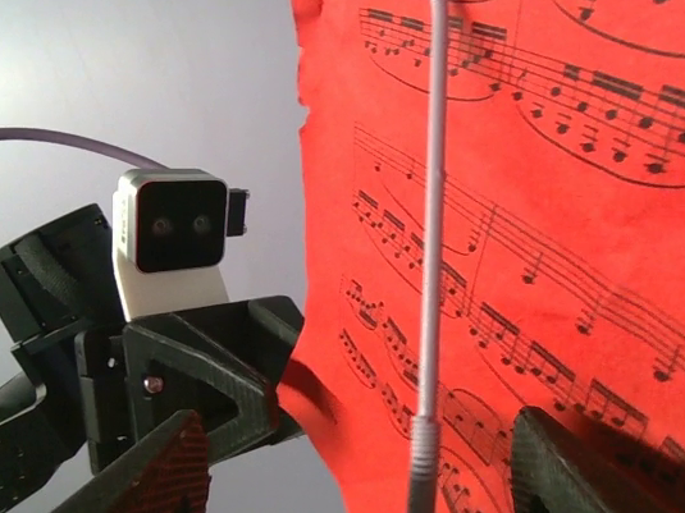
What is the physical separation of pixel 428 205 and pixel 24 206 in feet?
2.107

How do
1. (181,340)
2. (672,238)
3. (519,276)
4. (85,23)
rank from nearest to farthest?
1. (672,238)
2. (519,276)
3. (181,340)
4. (85,23)

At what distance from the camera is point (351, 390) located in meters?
0.167

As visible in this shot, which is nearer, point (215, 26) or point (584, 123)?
point (584, 123)

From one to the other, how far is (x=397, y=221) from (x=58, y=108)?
60.2cm

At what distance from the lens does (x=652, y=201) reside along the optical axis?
0.073 metres

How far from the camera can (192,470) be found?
0.288 ft

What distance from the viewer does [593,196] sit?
0.081m

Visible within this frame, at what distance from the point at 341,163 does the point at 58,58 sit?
58.0cm

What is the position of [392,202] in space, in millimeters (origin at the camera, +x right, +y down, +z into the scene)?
(12, -13, 132)

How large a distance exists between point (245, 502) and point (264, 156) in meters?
0.453

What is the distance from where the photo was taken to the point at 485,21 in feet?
0.305

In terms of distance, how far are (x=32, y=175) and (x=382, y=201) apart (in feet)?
1.994

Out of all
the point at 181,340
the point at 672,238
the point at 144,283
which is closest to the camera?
the point at 672,238

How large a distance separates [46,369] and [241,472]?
0.479 metres

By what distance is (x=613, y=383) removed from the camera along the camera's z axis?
84 mm

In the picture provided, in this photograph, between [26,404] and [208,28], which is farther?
[208,28]

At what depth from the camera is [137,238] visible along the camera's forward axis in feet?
0.769

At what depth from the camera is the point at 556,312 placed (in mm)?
92

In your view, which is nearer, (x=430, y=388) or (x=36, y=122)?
(x=430, y=388)

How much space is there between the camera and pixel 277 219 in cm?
67.4

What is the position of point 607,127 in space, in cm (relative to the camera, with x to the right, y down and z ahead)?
(3.8, -1.8, 7.6)

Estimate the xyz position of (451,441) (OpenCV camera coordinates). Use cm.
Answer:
(2.5, 4.2, 12.5)
